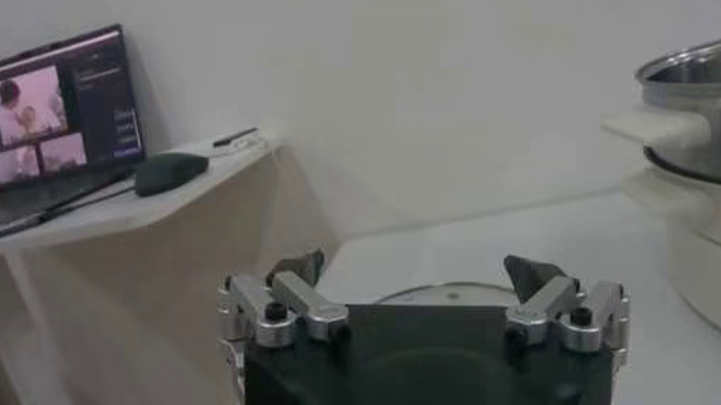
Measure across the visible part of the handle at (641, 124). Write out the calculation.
Physical size ≈ 9.0 cm
Endpoints: (603, 119), (710, 135)
Apparent size = √((710 − 603)² + (135 − 119)²) = 108 px
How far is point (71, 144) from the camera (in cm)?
85.1
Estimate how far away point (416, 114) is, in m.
0.759
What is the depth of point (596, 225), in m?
0.638
